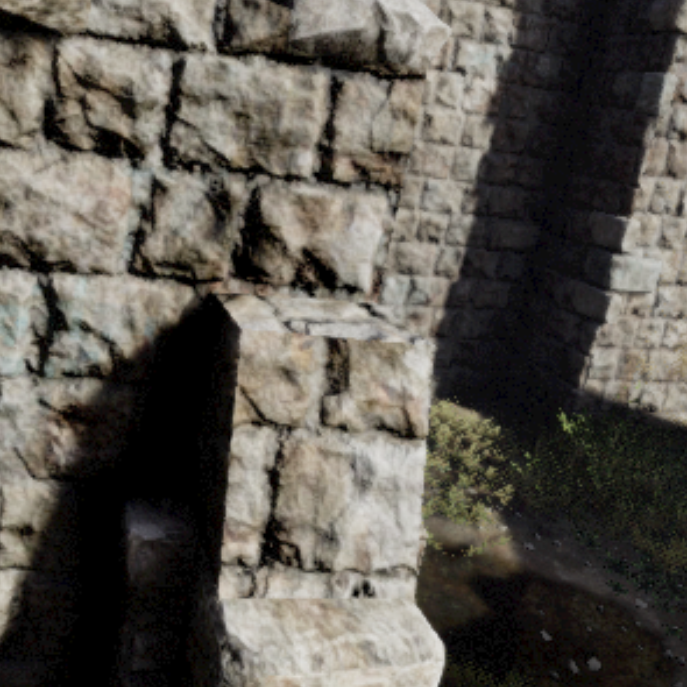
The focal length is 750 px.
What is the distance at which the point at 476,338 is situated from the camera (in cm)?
1058

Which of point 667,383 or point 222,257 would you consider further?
point 667,383

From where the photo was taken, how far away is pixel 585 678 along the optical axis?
6.92m

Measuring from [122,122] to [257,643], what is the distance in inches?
77.3

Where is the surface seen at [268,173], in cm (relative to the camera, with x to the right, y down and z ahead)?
(-32, -72, 305)

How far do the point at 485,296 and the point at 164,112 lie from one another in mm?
7998

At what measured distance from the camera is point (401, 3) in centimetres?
299

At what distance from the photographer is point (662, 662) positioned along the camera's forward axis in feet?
23.8

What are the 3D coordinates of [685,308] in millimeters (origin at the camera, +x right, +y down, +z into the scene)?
(4031, -515, 10147)

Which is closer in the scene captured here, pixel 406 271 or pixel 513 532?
pixel 513 532

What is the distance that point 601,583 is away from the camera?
7.99m

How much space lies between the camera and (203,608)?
9.52 ft

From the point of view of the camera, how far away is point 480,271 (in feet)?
33.5

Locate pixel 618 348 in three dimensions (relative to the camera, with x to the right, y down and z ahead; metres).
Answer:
(3.17, -0.02, 9.89)

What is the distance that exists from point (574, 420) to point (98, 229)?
814 centimetres

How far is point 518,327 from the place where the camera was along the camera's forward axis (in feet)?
35.3

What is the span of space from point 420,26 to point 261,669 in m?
2.47

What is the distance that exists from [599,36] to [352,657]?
29.1ft

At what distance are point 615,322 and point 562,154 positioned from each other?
7.34ft

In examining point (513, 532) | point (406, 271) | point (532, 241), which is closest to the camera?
point (513, 532)

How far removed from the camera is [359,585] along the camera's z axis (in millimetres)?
3007

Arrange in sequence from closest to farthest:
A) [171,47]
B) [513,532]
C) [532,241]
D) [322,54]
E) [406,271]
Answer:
[171,47] < [322,54] < [513,532] < [406,271] < [532,241]

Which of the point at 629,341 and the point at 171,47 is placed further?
the point at 629,341
